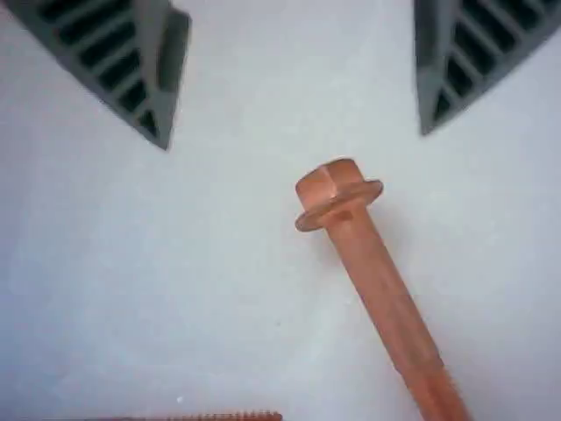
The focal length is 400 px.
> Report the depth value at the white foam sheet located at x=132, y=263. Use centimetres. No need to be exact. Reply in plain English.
Along the camera's viewing axis, the white foam sheet located at x=132, y=263 is 21 centimetres out.
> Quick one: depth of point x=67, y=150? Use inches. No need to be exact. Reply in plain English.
The distance between the lens and point x=67, y=150 is 7 inches.
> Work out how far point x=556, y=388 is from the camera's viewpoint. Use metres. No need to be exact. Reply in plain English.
Point x=556, y=388 sits 0.23 metres from the camera.
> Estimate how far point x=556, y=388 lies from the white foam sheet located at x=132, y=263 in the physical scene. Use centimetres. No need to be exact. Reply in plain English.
Between the white foam sheet located at x=132, y=263 and point x=556, y=388, the distance is 25 centimetres.
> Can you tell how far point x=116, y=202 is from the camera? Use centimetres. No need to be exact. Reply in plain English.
The range from the camera to point x=116, y=202 is 19 centimetres.
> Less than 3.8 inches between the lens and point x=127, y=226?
no
